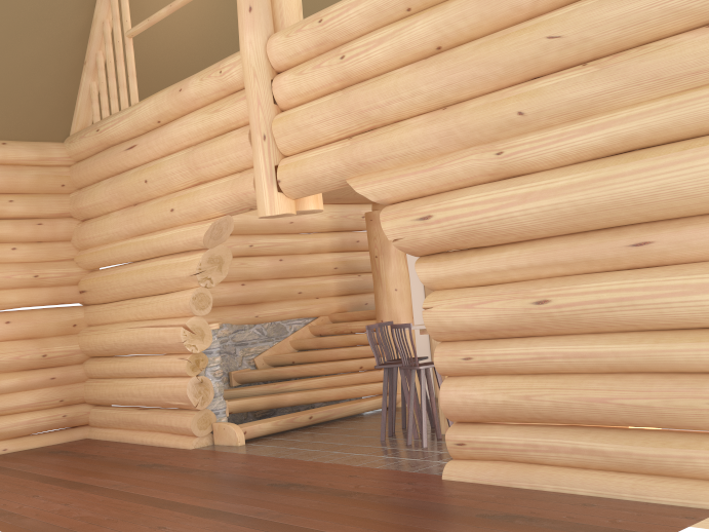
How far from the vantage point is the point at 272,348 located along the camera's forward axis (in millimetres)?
13687

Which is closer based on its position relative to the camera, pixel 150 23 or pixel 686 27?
pixel 686 27

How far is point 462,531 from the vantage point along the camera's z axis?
6011 millimetres

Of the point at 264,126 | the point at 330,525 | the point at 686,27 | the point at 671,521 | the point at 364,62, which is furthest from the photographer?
the point at 264,126

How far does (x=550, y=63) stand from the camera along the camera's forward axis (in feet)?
22.6

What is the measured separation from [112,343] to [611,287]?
26.7 feet

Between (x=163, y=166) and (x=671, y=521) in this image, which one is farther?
(x=163, y=166)

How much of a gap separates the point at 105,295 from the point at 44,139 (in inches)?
99.0

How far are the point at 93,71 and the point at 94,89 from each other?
259 mm

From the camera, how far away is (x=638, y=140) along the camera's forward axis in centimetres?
631

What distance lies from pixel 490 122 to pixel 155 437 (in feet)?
22.6

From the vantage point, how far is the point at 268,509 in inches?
290

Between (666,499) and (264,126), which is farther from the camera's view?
(264,126)

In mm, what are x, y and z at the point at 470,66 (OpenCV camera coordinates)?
(945, -1622, 7411)

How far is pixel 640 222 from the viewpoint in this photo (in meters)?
6.41

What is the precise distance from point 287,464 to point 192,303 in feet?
9.23

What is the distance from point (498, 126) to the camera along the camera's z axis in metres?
7.24

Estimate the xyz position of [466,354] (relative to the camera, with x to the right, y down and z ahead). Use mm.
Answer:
(943, 749, 7616)

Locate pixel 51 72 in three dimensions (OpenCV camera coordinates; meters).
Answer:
(-4.24, -2.71, 13.13)

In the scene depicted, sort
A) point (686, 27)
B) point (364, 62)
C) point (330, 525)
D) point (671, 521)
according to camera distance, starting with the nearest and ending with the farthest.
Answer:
point (671, 521), point (686, 27), point (330, 525), point (364, 62)

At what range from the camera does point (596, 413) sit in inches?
259

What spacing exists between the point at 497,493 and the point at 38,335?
8586 millimetres

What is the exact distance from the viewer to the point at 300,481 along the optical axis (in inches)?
332
